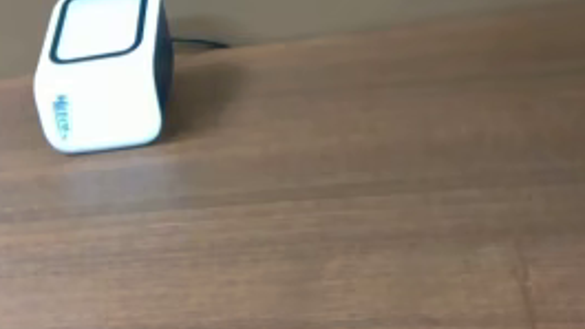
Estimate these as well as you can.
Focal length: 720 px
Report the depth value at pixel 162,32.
52.2 centimetres.
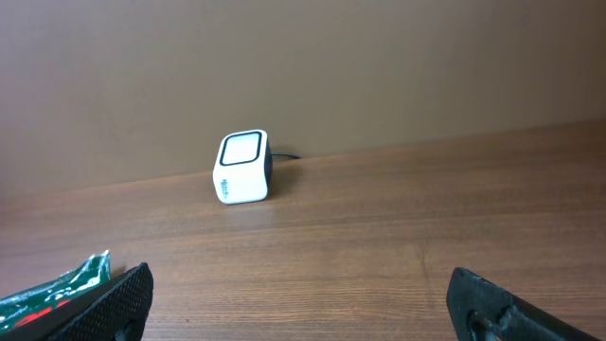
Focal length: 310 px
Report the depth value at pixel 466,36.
49.9 centimetres.
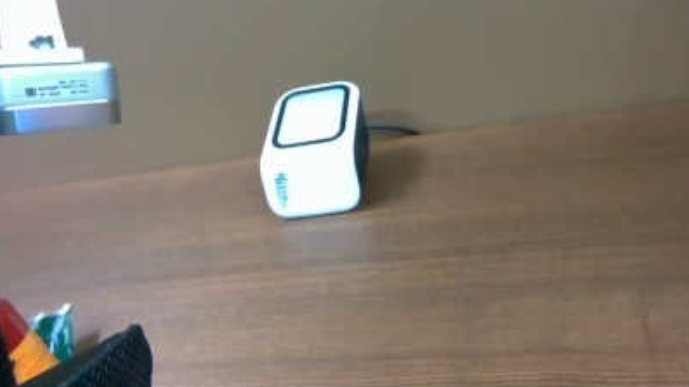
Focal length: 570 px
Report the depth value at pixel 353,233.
48.6 centimetres.
